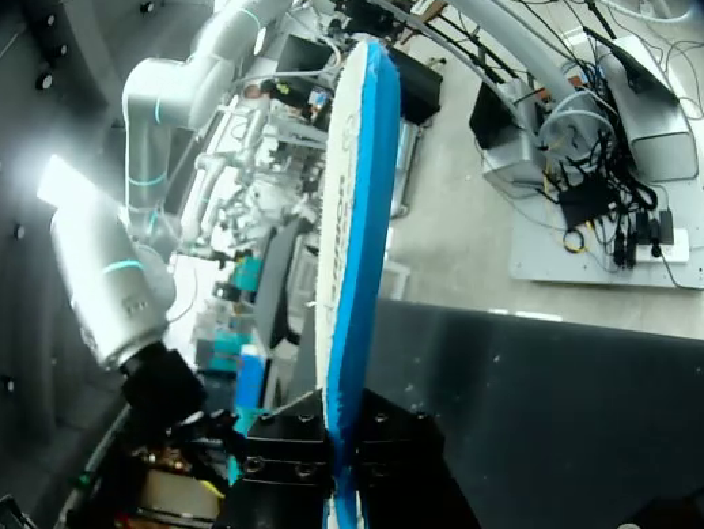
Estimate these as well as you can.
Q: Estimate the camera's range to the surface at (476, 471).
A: 207 mm
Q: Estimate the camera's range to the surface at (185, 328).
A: 4787 mm
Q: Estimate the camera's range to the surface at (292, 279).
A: 1414 mm
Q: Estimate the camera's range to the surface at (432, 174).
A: 1752 mm
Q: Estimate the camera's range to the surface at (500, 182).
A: 908 mm
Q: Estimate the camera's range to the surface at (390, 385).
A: 384 mm
